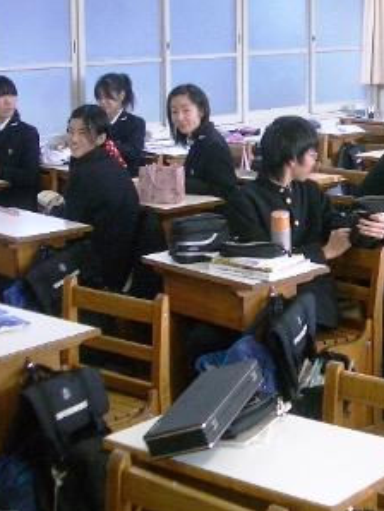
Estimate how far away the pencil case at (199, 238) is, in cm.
418.4
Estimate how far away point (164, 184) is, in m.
5.200
